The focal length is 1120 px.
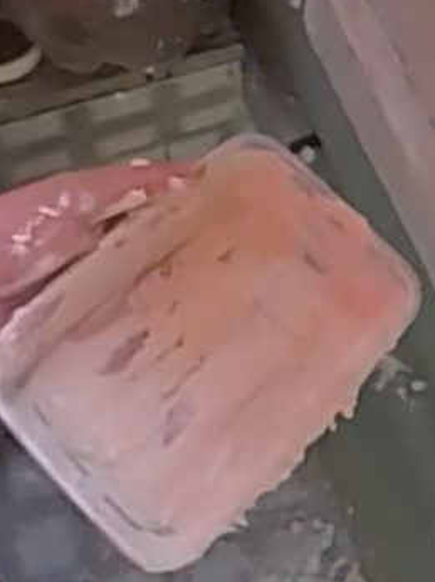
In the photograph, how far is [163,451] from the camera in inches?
19.24

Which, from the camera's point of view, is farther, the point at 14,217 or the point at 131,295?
the point at 131,295

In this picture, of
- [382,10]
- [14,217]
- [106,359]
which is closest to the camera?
[14,217]

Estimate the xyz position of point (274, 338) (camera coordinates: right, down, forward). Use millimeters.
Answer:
(26, 21, 514)

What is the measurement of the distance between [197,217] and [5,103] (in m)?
0.72

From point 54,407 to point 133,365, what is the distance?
3.7 centimetres

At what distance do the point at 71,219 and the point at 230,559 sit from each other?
112.8 cm

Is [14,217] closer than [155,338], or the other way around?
[14,217]

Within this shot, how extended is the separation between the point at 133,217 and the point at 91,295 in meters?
0.04

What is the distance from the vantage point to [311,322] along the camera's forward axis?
0.52m

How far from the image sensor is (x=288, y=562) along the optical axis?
4.973 ft

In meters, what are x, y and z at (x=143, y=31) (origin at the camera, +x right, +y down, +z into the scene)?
(-0.072, -0.250, 1.077)

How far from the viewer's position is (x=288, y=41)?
1.26 m

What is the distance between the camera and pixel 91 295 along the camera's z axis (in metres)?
0.49

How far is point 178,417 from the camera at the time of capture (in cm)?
49.4

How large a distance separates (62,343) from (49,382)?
17mm

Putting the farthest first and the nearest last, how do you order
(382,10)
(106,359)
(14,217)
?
(382,10)
(106,359)
(14,217)

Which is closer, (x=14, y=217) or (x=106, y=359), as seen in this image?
(x=14, y=217)

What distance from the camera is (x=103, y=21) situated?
1058mm

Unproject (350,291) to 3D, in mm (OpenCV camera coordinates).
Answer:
(62, 0, 525)

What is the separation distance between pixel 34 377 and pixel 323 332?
0.428 ft

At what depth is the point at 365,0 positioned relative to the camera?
35.16 inches

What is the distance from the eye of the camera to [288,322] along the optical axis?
0.52m
